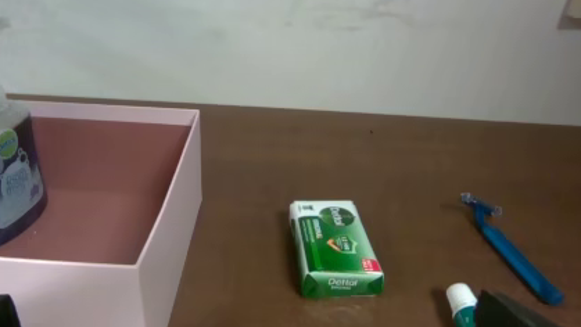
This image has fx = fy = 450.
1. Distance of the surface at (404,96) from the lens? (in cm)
Around 62.6 cm.
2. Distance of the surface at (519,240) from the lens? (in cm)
Around 41.4 cm.
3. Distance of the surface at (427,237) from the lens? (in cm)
Around 40.5 cm.
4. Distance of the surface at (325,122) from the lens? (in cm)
Around 60.1 cm.
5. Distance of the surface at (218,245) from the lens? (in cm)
Around 36.9 cm.
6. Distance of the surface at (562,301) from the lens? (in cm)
Around 34.5 cm.
